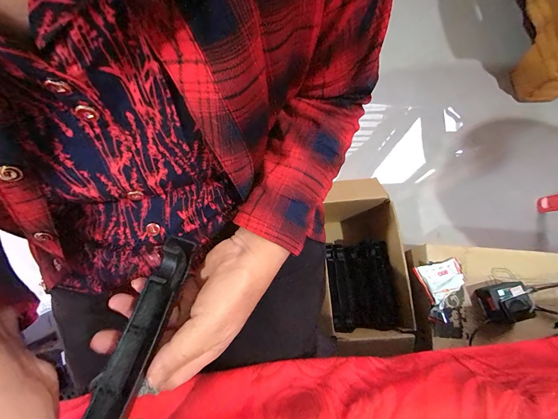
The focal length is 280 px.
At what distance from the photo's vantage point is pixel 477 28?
4.142ft

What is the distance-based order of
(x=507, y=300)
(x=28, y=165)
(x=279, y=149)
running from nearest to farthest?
(x=28, y=165), (x=279, y=149), (x=507, y=300)

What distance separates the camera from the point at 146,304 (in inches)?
9.52

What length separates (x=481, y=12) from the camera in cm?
119.4

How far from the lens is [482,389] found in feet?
1.015

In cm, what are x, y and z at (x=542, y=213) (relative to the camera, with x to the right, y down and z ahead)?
(87.8, 1.3, 94.4)

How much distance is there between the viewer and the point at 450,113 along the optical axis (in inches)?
55.97

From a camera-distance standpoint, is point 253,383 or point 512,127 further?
point 512,127

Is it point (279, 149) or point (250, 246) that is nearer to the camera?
point (250, 246)

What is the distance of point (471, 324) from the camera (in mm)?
621

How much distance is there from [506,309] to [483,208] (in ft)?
2.447

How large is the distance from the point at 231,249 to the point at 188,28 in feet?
0.525

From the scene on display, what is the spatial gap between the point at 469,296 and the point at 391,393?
0.461 meters

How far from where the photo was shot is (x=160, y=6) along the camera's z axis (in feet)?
0.444

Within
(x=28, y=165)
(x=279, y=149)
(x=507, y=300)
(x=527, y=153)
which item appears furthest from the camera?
(x=527, y=153)

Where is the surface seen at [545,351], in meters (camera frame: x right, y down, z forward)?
(0.378, 0.202, 0.402)

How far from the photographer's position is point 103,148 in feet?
0.630

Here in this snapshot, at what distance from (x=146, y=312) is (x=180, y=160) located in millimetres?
134

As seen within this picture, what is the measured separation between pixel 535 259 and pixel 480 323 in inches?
9.51

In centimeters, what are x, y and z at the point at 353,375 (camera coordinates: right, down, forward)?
(8.8, 19.6, 33.6)

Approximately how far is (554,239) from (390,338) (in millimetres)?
899

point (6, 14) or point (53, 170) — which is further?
point (53, 170)

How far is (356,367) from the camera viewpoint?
345 millimetres
